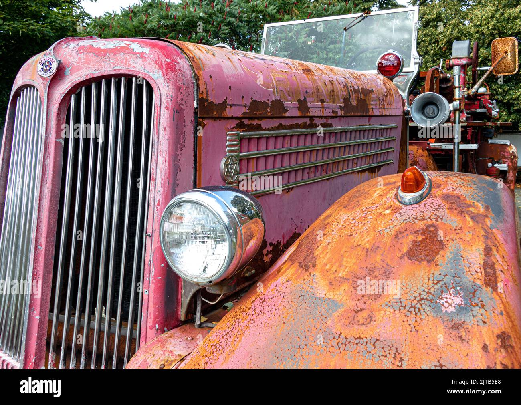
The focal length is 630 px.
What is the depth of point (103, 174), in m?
1.63
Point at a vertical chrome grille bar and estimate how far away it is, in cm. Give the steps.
Pixel: (116, 217)
Opposite edges: (105, 367), (124, 77)
Size in the image = √((124 - 105)² + (367 - 77)²) = 291 px
Actual size ≈ 72.2 cm
Depth = focal length · actual size / size in the image = 630 · 72.2 / 291 = 156.3 cm
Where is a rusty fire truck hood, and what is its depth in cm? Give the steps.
Pixel: (243, 78)
Opposite edges: (34, 57), (401, 104)
Size in the image = √((401 - 34)² + (104 - 57)²) = 370 px
Actual size ≈ 102.7 cm
Depth = focal length · actual size / size in the image = 630 · 102.7 / 370 = 174.9 cm
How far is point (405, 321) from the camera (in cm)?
132.0
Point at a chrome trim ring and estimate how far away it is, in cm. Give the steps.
Pixel: (233, 226)
Opposite edges: (223, 186), (226, 278)
Size in the image = √((226 - 223)² + (278 - 186)²) = 92 px
Actual size ≈ 20.1 cm
Depth = focal length · actual size / size in the image = 630 · 20.1 / 92 = 137.6 cm
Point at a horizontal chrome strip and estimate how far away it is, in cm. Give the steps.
Pixel: (312, 130)
Opposite edges: (229, 135), (396, 125)
Size in the image = √((396 - 229)² + (135 - 125)²) = 167 px
Actual size ≈ 49.3 cm
Depth = focal length · actual size / size in the image = 630 · 49.3 / 167 = 186.0 cm
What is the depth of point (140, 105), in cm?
157.9
